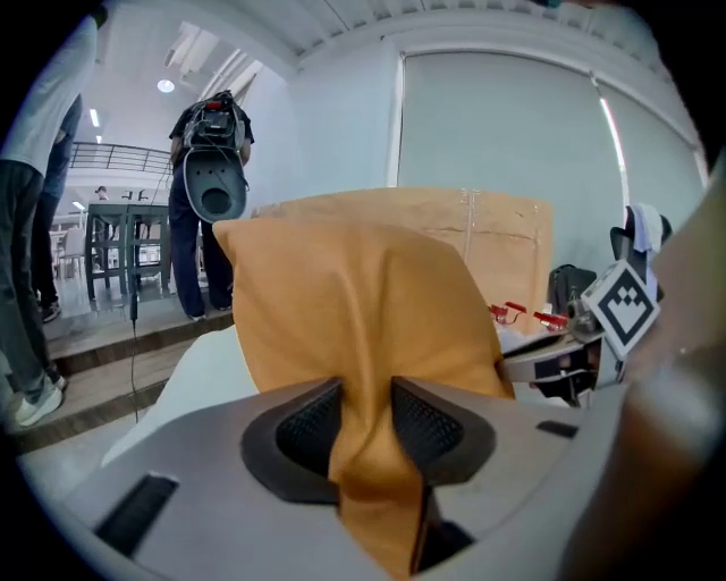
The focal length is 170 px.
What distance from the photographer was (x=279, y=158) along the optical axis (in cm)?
115.1

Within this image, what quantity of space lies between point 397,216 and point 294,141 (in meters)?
1.158

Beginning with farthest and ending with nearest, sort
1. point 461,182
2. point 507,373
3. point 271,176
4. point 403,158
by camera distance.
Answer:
point 271,176 → point 403,158 → point 461,182 → point 507,373

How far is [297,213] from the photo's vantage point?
3.460ft

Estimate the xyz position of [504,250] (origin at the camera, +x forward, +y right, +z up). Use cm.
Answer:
(62.8, 61.7, 17.9)

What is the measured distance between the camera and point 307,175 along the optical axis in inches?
41.28

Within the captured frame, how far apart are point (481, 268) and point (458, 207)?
29.9 cm

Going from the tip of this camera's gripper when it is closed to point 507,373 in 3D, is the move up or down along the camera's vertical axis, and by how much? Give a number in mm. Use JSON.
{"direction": "down", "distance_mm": 46}

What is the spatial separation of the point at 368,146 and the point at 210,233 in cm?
112.1

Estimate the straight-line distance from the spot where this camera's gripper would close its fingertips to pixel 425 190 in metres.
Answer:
0.874

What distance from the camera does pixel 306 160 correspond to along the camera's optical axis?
1.041 meters

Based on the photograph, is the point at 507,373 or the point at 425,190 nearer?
the point at 507,373

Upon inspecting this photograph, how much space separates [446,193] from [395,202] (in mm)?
251

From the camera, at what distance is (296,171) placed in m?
1.086

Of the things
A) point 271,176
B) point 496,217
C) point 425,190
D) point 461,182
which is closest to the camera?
point 496,217

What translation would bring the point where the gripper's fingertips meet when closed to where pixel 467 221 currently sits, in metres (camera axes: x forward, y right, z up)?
(0.569, 0.457, 0.365)

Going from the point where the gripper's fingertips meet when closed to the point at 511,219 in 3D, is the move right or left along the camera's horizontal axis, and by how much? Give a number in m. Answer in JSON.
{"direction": "right", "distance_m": 0.644}

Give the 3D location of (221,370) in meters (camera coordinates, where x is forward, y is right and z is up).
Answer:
(0.170, -0.185, -0.104)

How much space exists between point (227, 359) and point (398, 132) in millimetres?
1409

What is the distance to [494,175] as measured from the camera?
74.6cm

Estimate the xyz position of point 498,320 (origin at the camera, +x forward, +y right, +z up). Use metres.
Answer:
(0.485, 0.446, -0.102)

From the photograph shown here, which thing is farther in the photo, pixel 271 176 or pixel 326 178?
pixel 271 176

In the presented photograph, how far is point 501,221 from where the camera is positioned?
61.6cm

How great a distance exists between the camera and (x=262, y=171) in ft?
4.097

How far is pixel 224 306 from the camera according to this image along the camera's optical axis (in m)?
1.013

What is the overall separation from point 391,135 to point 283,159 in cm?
90.9

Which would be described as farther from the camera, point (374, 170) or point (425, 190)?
point (374, 170)
